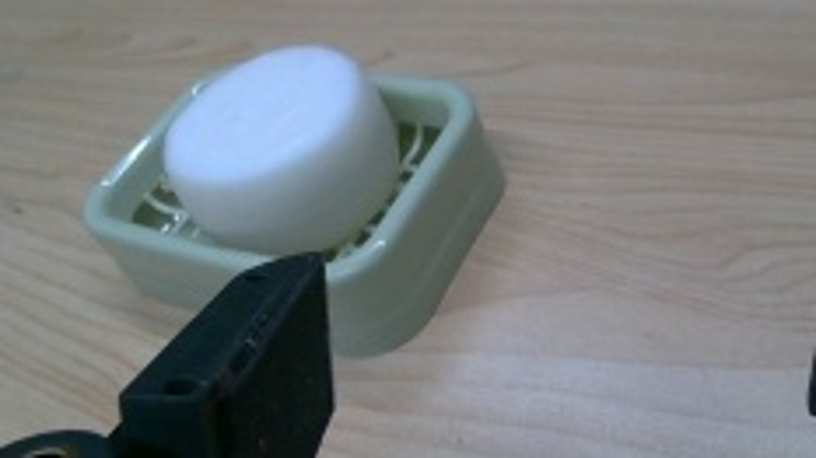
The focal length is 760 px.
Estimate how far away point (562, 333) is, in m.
0.208
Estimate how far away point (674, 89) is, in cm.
26.0
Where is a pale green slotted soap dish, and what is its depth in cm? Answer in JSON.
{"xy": [446, 232], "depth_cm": 22.2}
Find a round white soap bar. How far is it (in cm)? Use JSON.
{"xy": [281, 141], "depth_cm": 20.8}
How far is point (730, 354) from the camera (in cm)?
19.2
